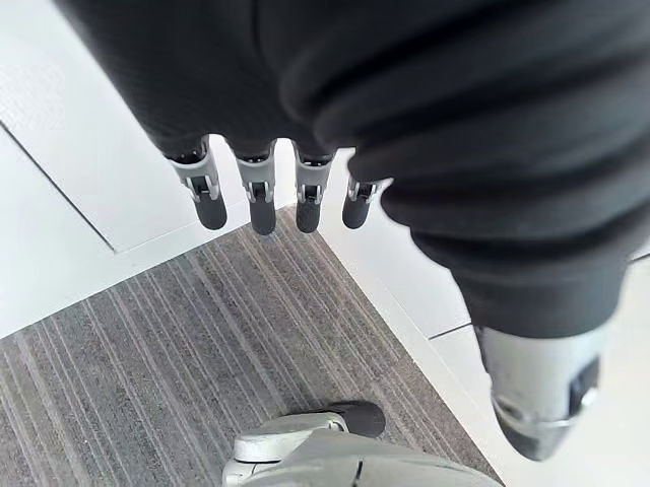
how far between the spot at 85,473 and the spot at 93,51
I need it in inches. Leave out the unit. 26
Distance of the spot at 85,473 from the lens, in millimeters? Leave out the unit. 483
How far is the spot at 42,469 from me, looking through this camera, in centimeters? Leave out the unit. 47
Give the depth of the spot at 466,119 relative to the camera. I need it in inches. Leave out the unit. 2
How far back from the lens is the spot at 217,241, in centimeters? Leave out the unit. 65
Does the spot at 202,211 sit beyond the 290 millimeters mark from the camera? no
